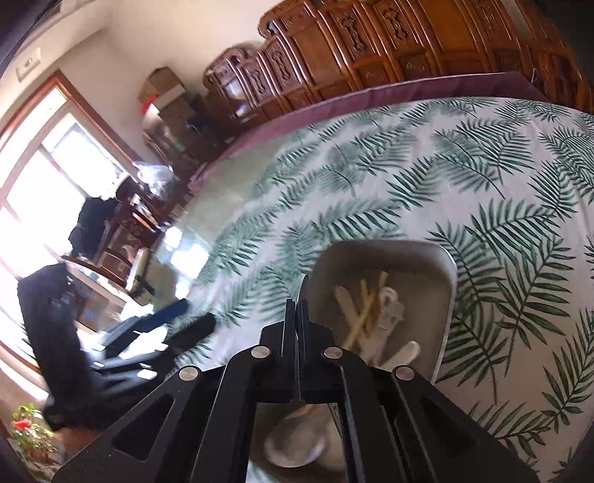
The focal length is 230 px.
The spot at pixel (x=401, y=151) and the spot at pixel (x=242, y=370) differ in depth, and the closer of them is the spot at pixel (x=242, y=370).
The spot at pixel (x=325, y=374) and the spot at pixel (x=143, y=368) differ in depth, and the closer of them is the spot at pixel (x=325, y=374).
The spot at pixel (x=321, y=336) and the spot at pixel (x=402, y=305) differ in depth, and the closer of them is the spot at pixel (x=321, y=336).
Looking through the camera, the spot at pixel (x=271, y=248) is about 34.3 cm away.
